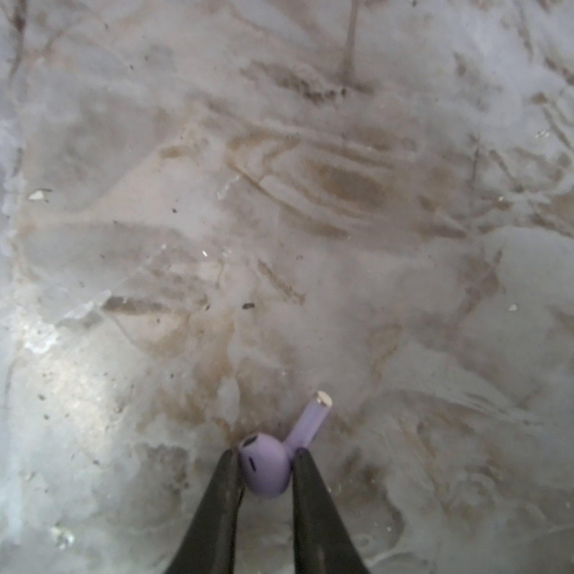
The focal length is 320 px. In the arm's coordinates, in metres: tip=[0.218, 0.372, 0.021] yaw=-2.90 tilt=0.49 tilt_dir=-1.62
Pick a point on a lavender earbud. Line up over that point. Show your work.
Lavender earbud: at (265, 455)
Spot straight below the gripper: (262, 468)
Error right in the picture ≈ 0.001 m
Error up in the picture ≈ 0.004 m
Picture right, in the arm's axes = (cos(yaw), sin(yaw)) = (cos(-2.90), sin(-2.90)) = (-0.971, -0.239)
Picture up, in the arm's axes = (-sin(yaw), cos(yaw)) = (0.239, -0.971)
Move = error right × picture right + error up × picture up = 0.001 × (-0.971, -0.239) + 0.004 × (0.239, -0.971) = (0.000, -0.004) m
Target = tip + move = (0.218, 0.372) + (0.000, -0.004) = (0.218, 0.368) m
Distance to move = √(0.000² + (-0.004)²) = 0.004 m
Lined up before the move (within 0.02 m)? 0.004 < 0.02, so yes
